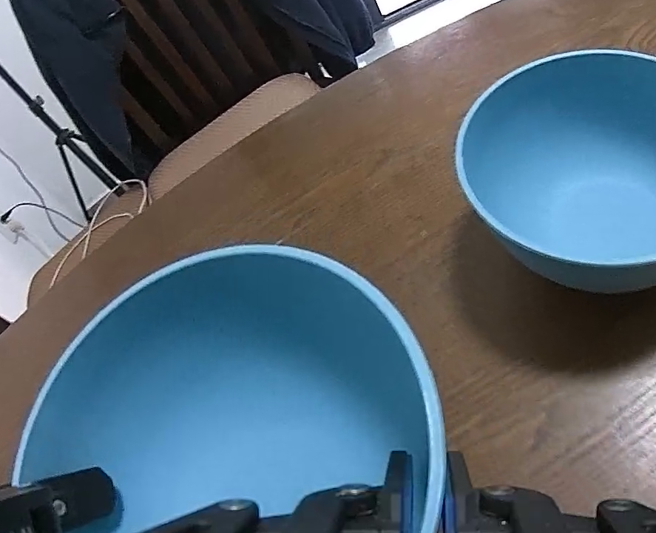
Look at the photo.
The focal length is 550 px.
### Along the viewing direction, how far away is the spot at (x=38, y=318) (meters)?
~0.494 m

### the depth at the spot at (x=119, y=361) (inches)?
~7.3 in

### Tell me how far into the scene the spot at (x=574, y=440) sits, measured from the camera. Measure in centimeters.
~23.4 cm

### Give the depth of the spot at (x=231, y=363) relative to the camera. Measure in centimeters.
~19.3 cm

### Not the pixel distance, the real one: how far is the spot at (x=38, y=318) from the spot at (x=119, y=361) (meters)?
~0.378 m

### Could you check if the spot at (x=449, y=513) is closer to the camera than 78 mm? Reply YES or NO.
NO

